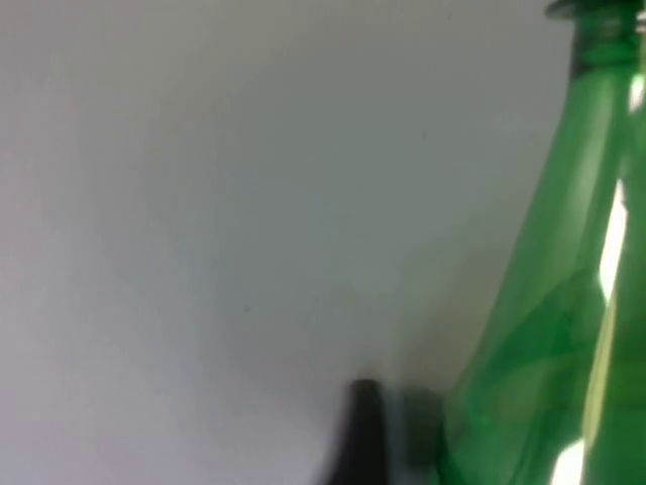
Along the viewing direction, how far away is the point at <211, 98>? The point at <211, 98> sits about 112 millimetres away.
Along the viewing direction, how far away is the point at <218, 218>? The point at <218, 218> sits about 117 millimetres away.
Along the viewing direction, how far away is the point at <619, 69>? The point at <619, 69> sits about 111 millimetres away.
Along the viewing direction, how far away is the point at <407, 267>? The point at <407, 267> sits about 119 millimetres away.
